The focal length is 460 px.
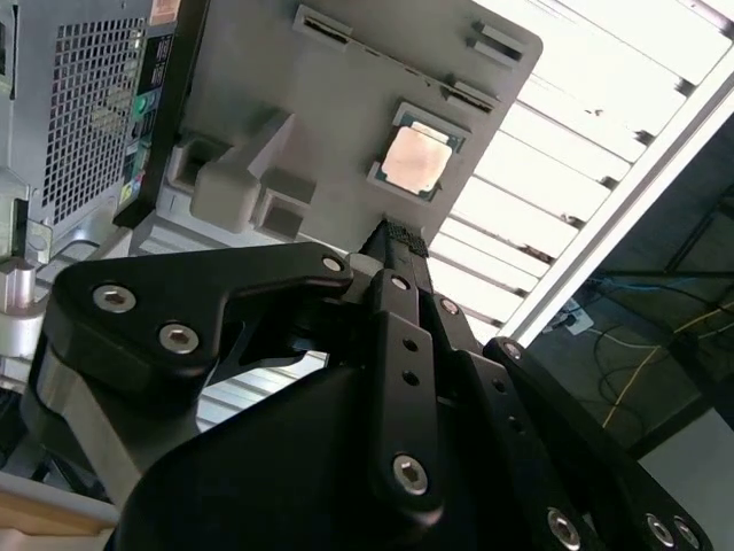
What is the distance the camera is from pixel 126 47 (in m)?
0.250

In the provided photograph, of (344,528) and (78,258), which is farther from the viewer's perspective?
(78,258)

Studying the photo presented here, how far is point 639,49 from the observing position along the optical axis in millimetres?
309

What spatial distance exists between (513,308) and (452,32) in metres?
0.245

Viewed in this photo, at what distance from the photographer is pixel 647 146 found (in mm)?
343

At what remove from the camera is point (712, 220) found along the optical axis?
3.941ft

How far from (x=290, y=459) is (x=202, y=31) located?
323 millimetres

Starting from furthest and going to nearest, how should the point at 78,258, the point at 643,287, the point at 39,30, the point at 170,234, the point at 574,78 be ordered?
the point at 643,287, the point at 170,234, the point at 574,78, the point at 78,258, the point at 39,30

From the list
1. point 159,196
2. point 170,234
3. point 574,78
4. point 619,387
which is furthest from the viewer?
point 619,387

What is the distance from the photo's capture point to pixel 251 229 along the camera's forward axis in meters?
0.394

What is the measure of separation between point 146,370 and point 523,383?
3.35 inches

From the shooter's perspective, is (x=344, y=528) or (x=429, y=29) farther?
(x=429, y=29)

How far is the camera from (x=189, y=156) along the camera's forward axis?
0.334 metres

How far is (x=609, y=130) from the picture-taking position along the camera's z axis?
1.111 ft

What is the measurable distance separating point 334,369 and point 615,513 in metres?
0.061

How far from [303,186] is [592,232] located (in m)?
0.243

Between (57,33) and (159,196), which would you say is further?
(159,196)

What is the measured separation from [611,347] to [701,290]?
0.302 m

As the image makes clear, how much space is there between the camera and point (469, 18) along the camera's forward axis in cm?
29.9

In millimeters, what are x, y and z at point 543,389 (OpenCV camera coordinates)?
(43, 29, 111)

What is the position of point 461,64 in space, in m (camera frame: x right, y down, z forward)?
(0.067, -0.143, 0.313)

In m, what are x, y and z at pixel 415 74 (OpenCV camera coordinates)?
(0.035, -0.138, 0.316)

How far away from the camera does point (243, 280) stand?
94mm
